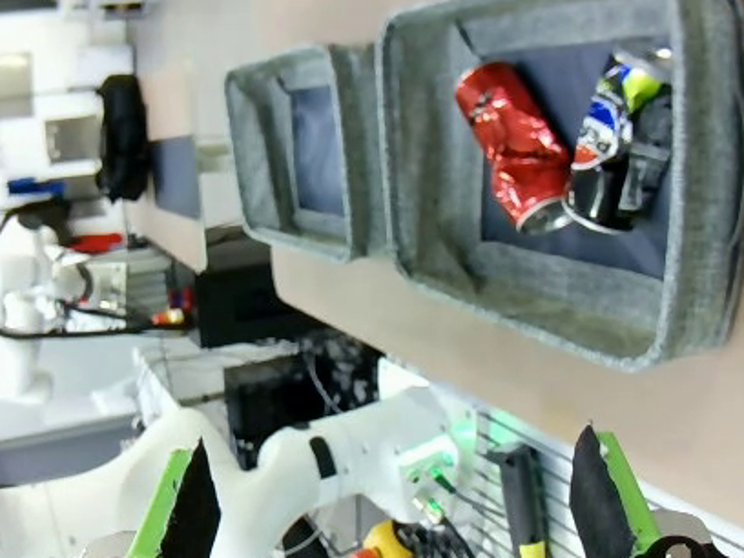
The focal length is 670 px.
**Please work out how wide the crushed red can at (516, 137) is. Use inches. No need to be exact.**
around 2 inches

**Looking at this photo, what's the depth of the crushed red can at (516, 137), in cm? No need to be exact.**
around 46 centimeters

